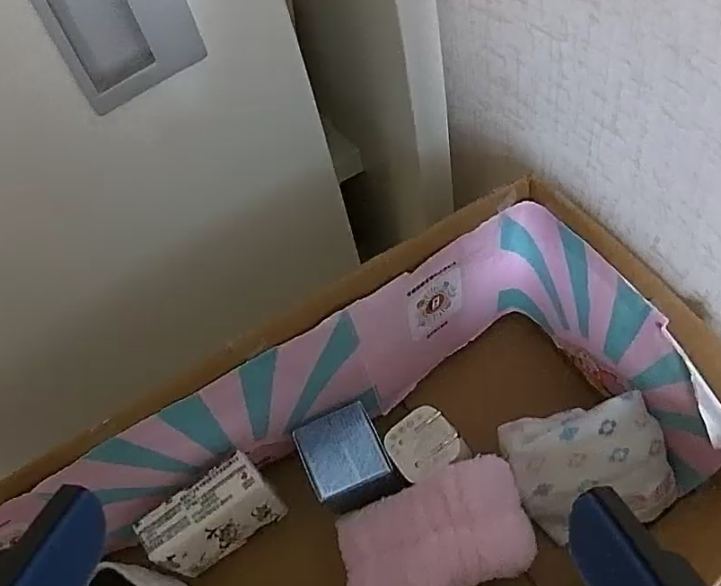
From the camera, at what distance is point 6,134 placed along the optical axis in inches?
7.00

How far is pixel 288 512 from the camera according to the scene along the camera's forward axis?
0.952ft

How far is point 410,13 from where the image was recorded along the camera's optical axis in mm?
191

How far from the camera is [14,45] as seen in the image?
0.156 metres

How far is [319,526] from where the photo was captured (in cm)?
28.6

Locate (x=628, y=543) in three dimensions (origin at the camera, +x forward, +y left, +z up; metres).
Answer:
(0.085, -0.050, -0.045)

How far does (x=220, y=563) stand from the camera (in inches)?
11.03

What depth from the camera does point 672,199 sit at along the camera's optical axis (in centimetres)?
19.0

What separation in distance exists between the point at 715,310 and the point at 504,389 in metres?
0.141

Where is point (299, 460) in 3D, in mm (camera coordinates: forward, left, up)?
(309, 35, -97)

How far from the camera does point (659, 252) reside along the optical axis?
0.689 feet

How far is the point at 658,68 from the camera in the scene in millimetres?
164

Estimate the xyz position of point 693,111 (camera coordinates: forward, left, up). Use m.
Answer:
(0.161, -0.117, 0.065)

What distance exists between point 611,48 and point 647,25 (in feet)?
0.071
